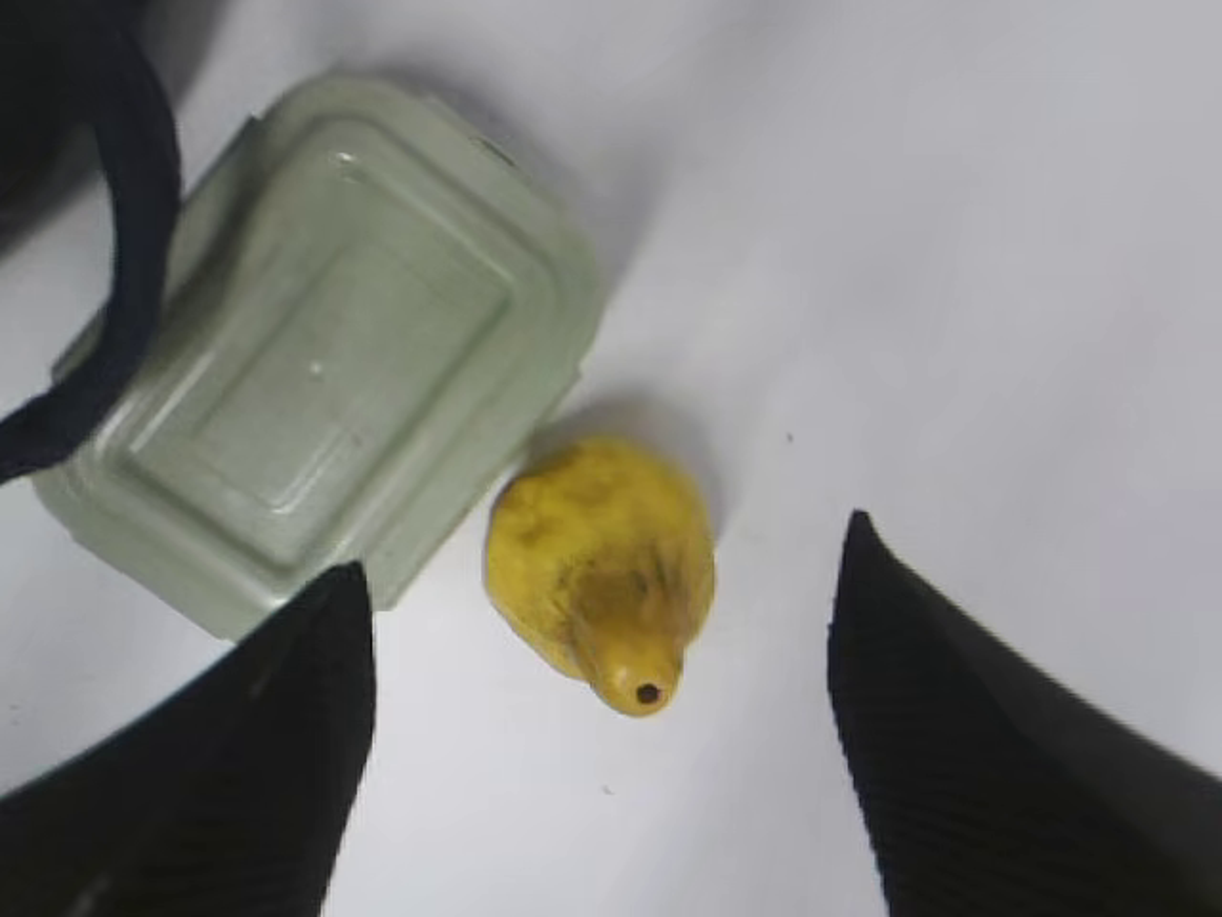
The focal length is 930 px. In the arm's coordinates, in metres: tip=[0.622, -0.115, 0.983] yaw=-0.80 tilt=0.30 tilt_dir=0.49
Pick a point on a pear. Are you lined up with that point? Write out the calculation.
Pear: at (606, 568)
Going straight down, the gripper lands at: (547, 420)
Gap right in the image ≈ 0.012 m
Gap up in the image ≈ -0.030 m
Image right, in the arm's axes = (cos(yaw), sin(yaw)) = (cos(-0.80), sin(-0.80)) = (0.697, -0.717)
Image up, in the arm's axes = (-sin(yaw), cos(yaw)) = (0.717, 0.697)
Move = gap right * image right + gap up * image up = 0.012 * (0.697, -0.717) + (-0.030) * (0.717, 0.697) = (-0.013, -0.030) m
Goal = tip + move = (0.622, -0.115) + (-0.013, -0.030) = (0.609, -0.145) m
Distance to move = sqrt((-0.013)^2 + (-0.030)^2) = 0.033 m
Lined up (within 0.02 m)? 0.033 >= 0.02, so no
